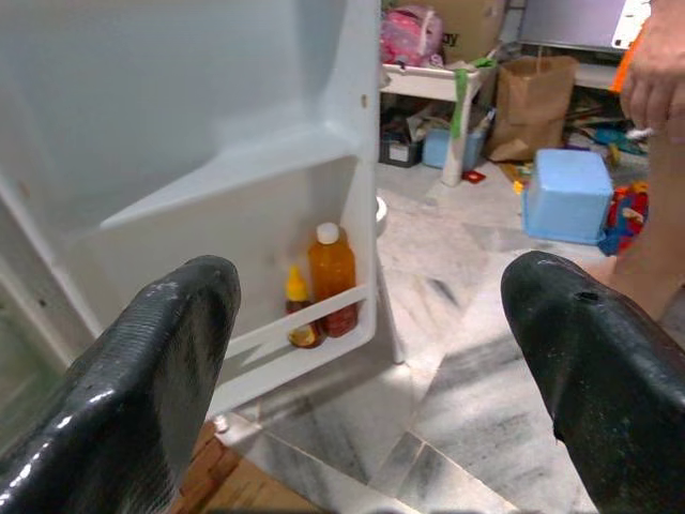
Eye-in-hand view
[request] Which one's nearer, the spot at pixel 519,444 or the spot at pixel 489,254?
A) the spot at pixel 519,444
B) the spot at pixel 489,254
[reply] A
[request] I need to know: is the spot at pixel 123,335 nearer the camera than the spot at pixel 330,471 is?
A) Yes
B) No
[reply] A
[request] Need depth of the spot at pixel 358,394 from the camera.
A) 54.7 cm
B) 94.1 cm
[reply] B
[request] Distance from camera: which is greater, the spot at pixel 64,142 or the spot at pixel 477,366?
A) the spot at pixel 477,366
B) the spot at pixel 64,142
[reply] A
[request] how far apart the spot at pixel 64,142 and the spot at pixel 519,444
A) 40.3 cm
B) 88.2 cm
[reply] B
